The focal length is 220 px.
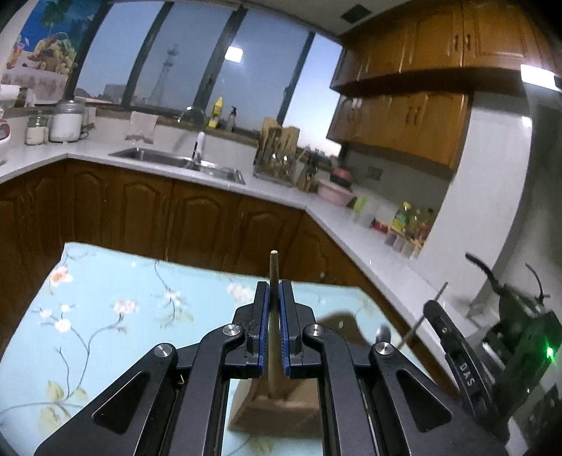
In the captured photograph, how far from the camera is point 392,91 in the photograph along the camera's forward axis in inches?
41.26

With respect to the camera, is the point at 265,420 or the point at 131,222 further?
the point at 131,222

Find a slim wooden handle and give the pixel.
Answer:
(273, 268)

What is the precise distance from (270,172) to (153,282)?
4.107 ft

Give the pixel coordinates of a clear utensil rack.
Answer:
(277, 156)

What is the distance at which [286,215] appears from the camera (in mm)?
1249

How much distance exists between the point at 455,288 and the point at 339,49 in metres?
2.069

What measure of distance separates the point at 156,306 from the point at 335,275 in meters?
0.691

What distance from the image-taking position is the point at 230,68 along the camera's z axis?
143.3 centimetres

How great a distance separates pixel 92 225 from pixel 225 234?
0.812 meters

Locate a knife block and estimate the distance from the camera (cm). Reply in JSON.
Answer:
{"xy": [309, 172], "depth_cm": 155.5}

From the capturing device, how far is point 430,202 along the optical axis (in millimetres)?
1035

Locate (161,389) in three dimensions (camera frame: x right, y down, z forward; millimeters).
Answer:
(-34, 46, 44)

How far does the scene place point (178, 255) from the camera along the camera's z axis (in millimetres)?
1169

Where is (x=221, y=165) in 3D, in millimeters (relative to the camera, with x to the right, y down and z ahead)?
(-426, -456, 1540)

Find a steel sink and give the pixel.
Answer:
(181, 161)

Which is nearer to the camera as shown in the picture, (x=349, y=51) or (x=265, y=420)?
(x=265, y=420)

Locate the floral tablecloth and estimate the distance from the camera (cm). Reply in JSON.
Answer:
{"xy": [101, 319], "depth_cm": 24.3}

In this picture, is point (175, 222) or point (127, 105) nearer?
point (175, 222)

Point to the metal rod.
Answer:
(414, 329)

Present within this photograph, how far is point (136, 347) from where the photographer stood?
0.777ft

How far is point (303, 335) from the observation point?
0.076 m

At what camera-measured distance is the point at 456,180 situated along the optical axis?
2.301 ft
